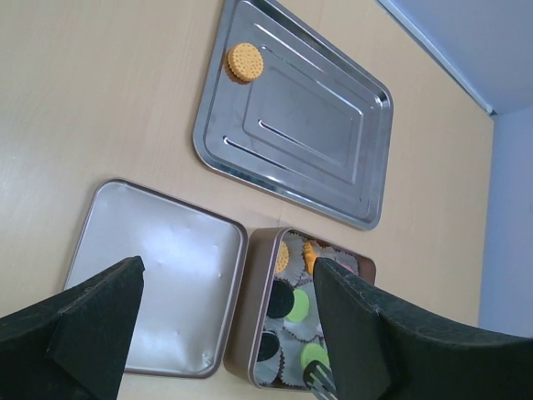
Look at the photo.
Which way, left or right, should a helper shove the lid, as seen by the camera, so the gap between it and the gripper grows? Left.
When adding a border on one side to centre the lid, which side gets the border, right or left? Left.
